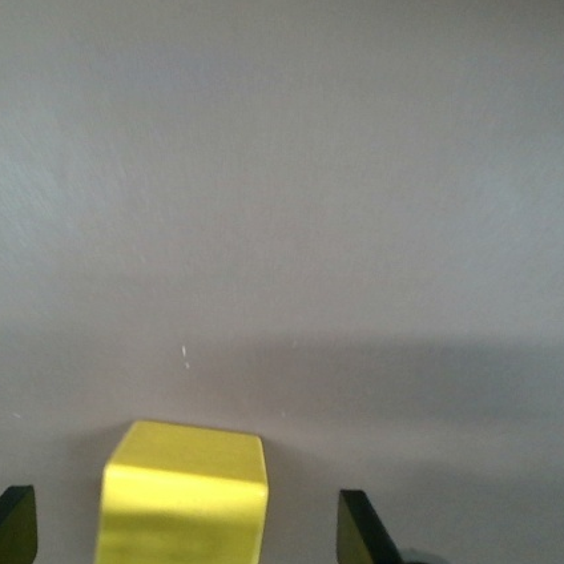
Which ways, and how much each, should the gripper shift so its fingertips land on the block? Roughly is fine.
left 0 centimetres, then down 1 centimetre, then back 1 centimetre
